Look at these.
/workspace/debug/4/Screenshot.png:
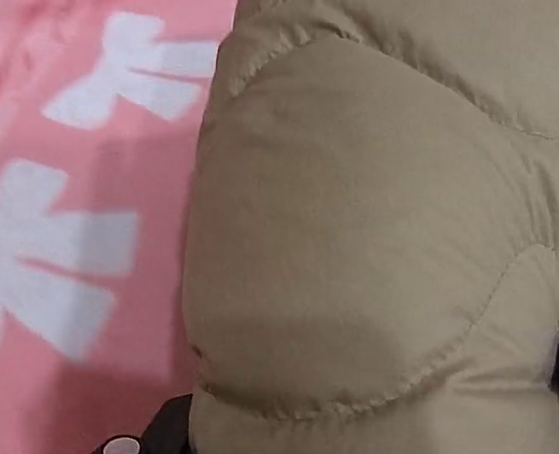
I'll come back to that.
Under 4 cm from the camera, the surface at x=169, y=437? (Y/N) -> N
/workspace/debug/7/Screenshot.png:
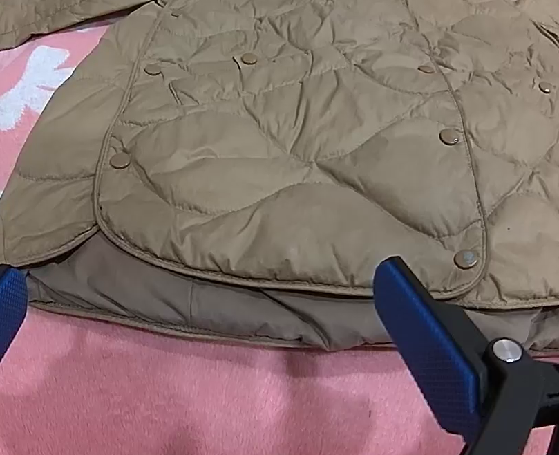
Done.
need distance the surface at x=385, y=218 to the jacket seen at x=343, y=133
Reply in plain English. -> The distance is about 6.9 cm.
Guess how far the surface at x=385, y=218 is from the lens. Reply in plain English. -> 22.7 cm.
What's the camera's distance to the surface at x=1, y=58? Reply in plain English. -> Maybe 33.9 cm.
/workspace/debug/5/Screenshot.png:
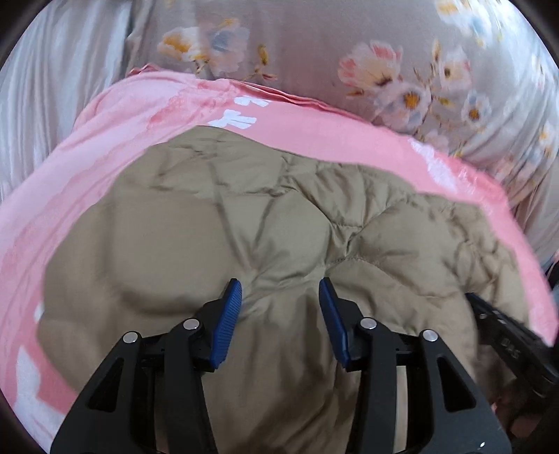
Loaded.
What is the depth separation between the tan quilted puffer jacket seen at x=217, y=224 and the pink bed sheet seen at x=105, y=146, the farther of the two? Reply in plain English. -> Estimated 15.3 cm.
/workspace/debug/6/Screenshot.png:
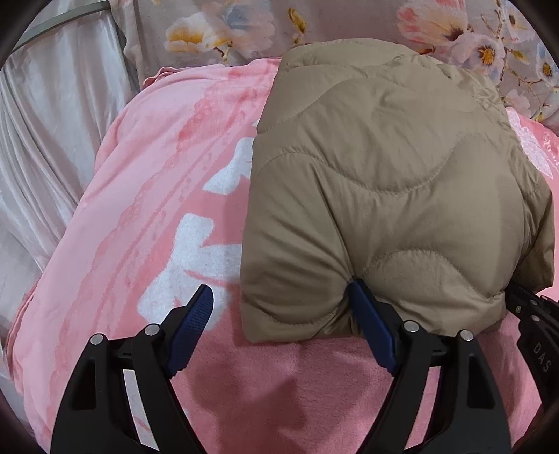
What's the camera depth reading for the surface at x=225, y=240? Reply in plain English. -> That's 19.1 cm.
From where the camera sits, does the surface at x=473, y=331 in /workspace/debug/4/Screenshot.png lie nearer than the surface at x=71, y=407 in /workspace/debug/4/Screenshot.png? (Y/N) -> Y
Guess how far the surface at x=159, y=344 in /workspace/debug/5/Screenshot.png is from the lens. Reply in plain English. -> Roughly 6.5 cm from the viewpoint.
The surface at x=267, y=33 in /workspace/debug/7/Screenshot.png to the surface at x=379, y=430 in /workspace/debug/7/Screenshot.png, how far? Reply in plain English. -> Straight line: 31.2 cm.
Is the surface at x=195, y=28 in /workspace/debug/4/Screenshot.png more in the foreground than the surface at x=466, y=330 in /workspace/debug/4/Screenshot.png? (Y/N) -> N
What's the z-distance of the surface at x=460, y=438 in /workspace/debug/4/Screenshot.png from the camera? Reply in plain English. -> I'd say 7.4 cm.
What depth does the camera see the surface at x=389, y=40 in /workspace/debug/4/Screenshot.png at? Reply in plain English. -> Maybe 11.3 cm.
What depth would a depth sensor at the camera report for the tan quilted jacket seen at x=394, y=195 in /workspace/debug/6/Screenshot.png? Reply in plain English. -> Roughly 8.3 cm from the viewpoint.
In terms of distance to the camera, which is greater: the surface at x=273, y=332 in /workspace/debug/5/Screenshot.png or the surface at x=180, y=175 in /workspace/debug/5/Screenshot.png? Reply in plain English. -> The surface at x=180, y=175 in /workspace/debug/5/Screenshot.png is the farther one.
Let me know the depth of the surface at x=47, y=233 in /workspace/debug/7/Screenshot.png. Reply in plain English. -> Depth: 21.9 cm.
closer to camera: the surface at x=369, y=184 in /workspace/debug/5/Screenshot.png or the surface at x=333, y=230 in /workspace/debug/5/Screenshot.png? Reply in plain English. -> The surface at x=333, y=230 in /workspace/debug/5/Screenshot.png, I think.
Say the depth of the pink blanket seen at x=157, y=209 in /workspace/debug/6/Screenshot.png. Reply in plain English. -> Estimated at 24.0 cm.
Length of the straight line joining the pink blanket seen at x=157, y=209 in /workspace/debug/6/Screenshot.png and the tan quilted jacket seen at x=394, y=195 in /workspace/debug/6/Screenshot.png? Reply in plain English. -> Looks like 25.8 cm.
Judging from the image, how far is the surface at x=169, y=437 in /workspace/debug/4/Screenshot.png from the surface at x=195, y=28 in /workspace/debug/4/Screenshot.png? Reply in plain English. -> About 31.0 cm, straight-line.
